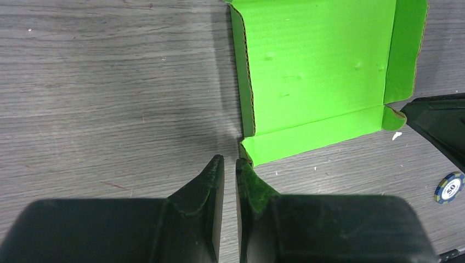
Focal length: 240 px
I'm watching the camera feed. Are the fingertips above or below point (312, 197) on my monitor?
In the frame, the fingertips are above point (312, 197).
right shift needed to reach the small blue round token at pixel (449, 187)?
Yes.
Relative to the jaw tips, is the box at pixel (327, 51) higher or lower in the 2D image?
The box at pixel (327, 51) is higher in the 2D image.
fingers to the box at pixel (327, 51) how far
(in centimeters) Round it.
9 centimeters away.
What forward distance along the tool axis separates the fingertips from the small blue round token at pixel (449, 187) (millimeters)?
Around 37 millimeters forward.
